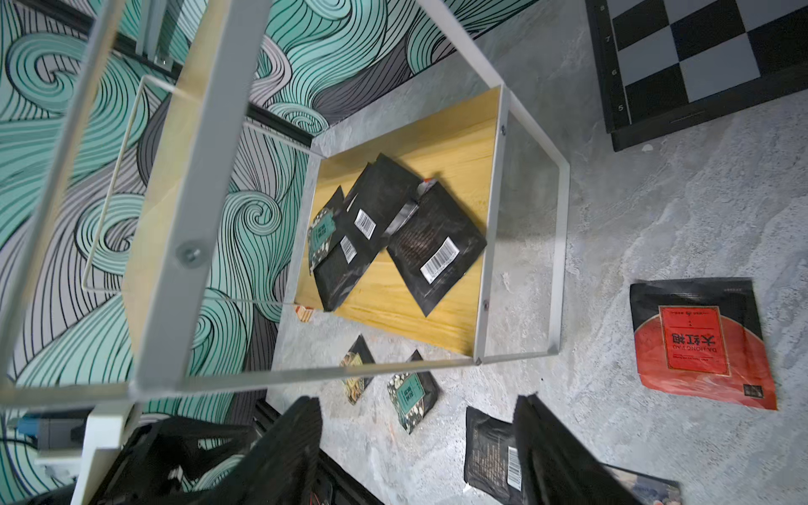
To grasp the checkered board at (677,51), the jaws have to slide right.
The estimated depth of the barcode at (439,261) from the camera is 9 inches.
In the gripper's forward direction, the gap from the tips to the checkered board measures 9 inches.
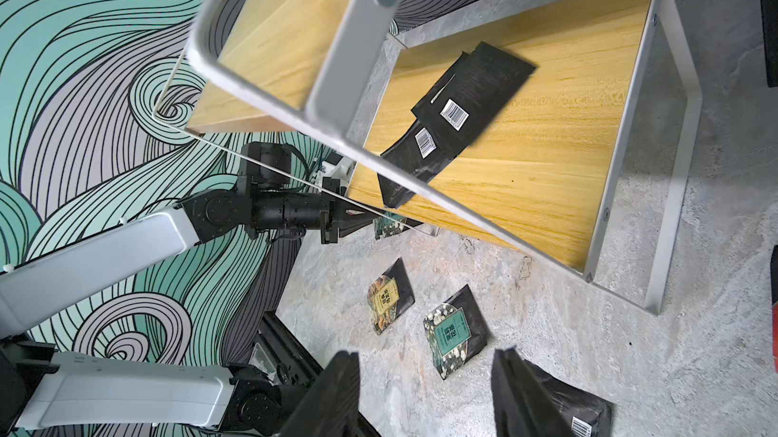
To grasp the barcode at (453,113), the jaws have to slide right.
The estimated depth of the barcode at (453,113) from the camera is 11 inches.
